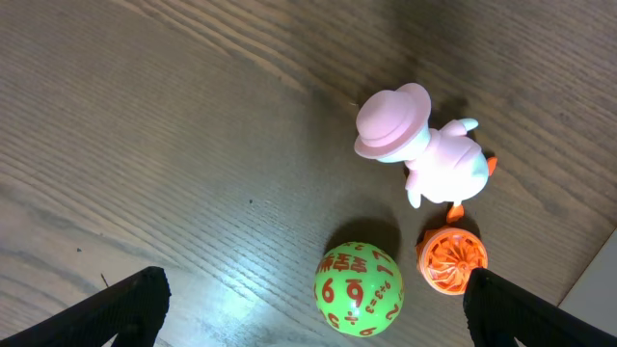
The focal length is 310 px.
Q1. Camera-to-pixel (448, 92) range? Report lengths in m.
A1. The depth is 0.265 metres.

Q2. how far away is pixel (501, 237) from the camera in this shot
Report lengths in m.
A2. The depth is 0.265 metres.

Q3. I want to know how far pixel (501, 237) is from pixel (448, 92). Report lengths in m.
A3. It's about 0.132 metres.

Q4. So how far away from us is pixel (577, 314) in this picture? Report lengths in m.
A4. 0.264 metres, roughly.

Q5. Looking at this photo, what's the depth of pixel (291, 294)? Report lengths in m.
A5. Estimated at 0.269 metres.

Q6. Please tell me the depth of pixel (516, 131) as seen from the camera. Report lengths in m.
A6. Maybe 0.264 metres.

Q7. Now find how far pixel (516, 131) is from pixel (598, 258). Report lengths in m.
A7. About 0.129 metres apart.

